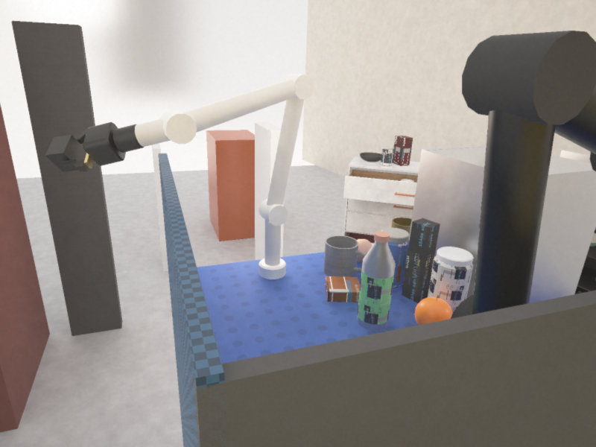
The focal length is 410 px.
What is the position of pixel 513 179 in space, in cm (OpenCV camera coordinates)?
(25.3, -5.2, 48.2)

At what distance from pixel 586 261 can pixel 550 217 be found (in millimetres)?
1436

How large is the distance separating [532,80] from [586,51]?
7.1 cm

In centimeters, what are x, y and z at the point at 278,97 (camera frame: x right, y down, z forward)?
(-4.2, -26.6, 87.2)

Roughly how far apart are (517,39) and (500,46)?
17mm

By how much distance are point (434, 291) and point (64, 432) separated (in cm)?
146.3

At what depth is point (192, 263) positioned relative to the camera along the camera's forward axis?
44.9 cm

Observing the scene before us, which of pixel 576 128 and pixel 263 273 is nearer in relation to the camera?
pixel 576 128

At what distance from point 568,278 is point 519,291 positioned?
532 mm

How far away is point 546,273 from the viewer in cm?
91.0

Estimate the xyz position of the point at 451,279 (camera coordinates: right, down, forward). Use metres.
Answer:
(0.324, 0.117, 0.865)

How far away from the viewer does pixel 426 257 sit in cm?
92.9

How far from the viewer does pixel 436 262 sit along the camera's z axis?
88.4 centimetres

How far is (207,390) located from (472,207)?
2.465 feet

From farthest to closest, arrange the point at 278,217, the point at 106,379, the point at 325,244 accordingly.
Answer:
the point at 106,379
the point at 325,244
the point at 278,217

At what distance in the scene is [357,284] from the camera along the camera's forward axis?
0.983m

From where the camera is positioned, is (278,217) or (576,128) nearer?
(576,128)

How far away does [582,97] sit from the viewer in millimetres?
439

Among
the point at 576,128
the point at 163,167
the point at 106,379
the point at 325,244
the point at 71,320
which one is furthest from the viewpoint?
the point at 71,320

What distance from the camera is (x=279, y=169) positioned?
967 mm

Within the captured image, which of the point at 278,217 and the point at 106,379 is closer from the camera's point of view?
the point at 278,217

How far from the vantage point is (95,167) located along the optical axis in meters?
1.816

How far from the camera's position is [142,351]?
1965 millimetres
